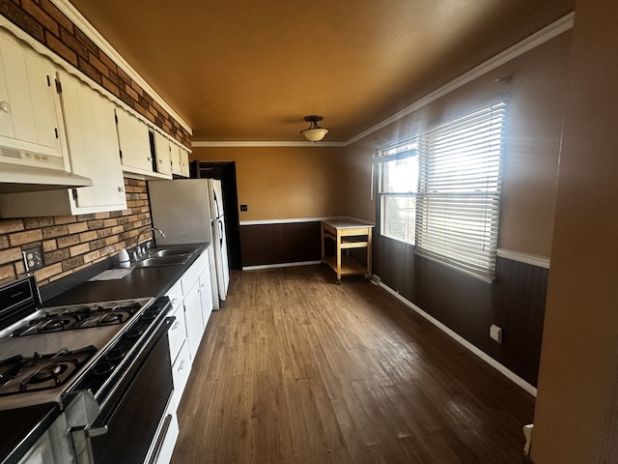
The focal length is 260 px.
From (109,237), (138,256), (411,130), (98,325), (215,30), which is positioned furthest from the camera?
(411,130)

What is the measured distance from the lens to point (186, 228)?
9.91 feet

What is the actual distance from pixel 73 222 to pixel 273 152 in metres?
3.63

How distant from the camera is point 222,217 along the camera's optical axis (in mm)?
3758

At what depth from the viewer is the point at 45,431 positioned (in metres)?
0.68

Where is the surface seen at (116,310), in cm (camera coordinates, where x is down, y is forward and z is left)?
(39, 130, 96)

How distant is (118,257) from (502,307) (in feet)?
9.87

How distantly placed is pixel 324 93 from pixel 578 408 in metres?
2.68

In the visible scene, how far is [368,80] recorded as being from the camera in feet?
7.59

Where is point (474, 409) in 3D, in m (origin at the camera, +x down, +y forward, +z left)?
(1.14, 1.68, -1.07)

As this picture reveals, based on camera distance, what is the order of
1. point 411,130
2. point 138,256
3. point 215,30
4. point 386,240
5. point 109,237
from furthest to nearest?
point 386,240 → point 411,130 → point 138,256 → point 109,237 → point 215,30

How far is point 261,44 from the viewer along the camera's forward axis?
5.65 feet

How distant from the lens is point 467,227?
224 centimetres

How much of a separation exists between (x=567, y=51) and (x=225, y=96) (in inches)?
101

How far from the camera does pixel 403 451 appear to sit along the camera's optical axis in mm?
1433

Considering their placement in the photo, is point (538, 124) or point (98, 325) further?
point (538, 124)

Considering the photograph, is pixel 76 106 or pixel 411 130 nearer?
pixel 76 106

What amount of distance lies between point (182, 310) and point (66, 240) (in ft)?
2.75

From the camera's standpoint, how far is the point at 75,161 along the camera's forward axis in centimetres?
129

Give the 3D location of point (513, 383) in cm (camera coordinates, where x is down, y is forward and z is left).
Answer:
(109, 188, -147)

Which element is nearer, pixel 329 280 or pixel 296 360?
pixel 296 360

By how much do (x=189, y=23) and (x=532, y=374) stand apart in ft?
10.1

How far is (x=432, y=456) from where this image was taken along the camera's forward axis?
1.40 metres
